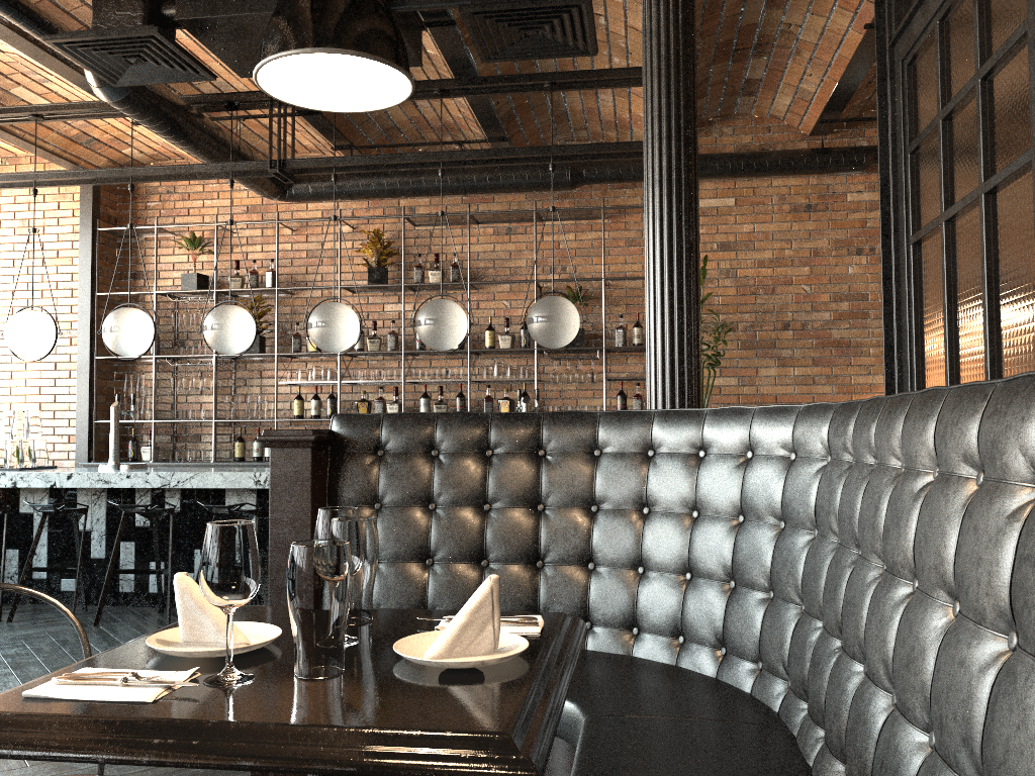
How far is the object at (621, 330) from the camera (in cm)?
747.8
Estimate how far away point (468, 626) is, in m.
1.473
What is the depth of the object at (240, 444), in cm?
790.9
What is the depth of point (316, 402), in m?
7.812
